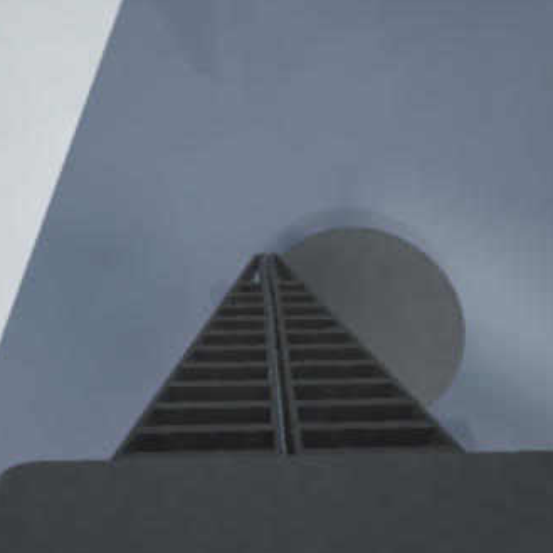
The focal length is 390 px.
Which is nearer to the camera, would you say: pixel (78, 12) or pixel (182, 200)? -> pixel (182, 200)
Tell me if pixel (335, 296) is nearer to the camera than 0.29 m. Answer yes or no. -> Yes
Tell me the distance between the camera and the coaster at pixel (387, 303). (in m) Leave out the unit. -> 0.18
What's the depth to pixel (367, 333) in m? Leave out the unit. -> 0.18
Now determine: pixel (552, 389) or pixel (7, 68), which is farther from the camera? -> pixel (7, 68)
